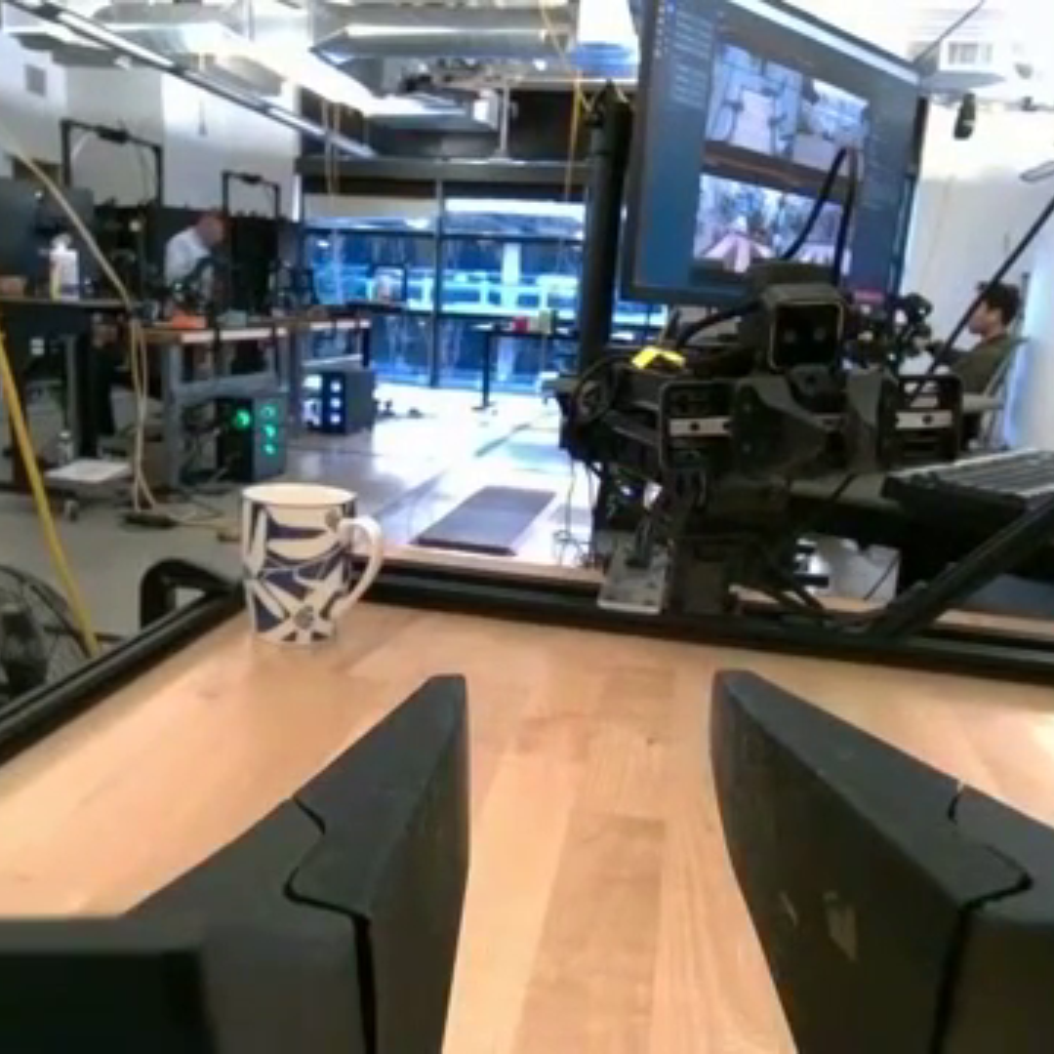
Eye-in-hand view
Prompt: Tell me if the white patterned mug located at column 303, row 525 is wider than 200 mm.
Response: no

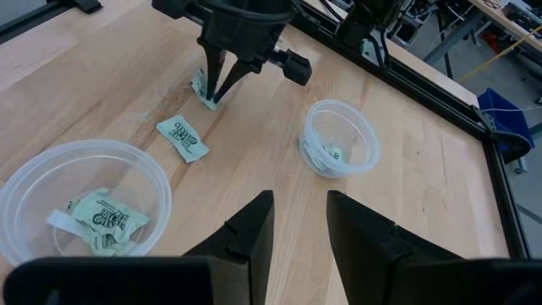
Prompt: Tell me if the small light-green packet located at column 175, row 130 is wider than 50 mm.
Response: no

